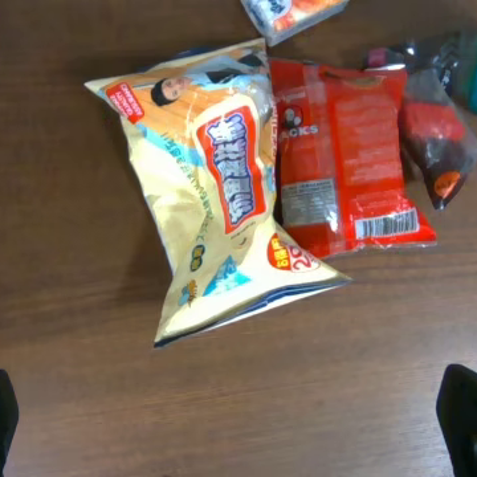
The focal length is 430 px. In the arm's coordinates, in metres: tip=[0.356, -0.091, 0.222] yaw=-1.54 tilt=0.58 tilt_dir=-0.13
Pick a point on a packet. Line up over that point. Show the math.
Packet: at (280, 20)
Going straight down, the gripper lands at: (200, 323)
Offset right in the picture ≈ 0.058 m
Offset up in the picture ≈ 0.226 m
Picture right, in the arm's axes = (cos(yaw), sin(yaw)) = (cos(-1.54), sin(-1.54)) = (0.031, -1.000)
Picture up, in the arm's axes = (-sin(yaw), cos(yaw)) = (1.000, 0.031)
Move = offset right × picture right + offset up × picture up = 0.058 × (0.031, -1.000) + 0.226 × (1.000, 0.031) = (0.228, -0.051) m
Goal = tip + move = (0.356, -0.091) + (0.228, -0.051) = (0.584, -0.142) m
Length of the move = √(0.228² + (-0.051)²) = 0.234 m
Lined up before the move (within 0.02 m)? 0.234 ≥ 0.02, so no
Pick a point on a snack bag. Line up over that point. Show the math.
Snack bag: at (192, 105)
Going straight down, the gripper lands at: (200, 323)
Offset right in the picture ≈ -0.008 m
Offset up in the picture ≈ 0.142 m
Picture right, in the arm's axes = (cos(yaw), sin(yaw)) = (cos(-1.54), sin(-1.54)) = (0.031, -1.000)
Picture up, in the arm's axes = (-sin(yaw), cos(yaw)) = (1.000, 0.031)
Move = offset right × picture right + offset up × picture up = -0.008 × (0.031, -1.000) + 0.142 × (1.000, 0.031) = (0.142, 0.012) m
Goal = tip + move = (0.356, -0.091) + (0.142, 0.012) = (0.498, -0.079) m
Length of the move = √(0.142² + 0.012²) = 0.143 m
Lined up before the move (within 0.02 m)? 0.143 ≥ 0.02, so no
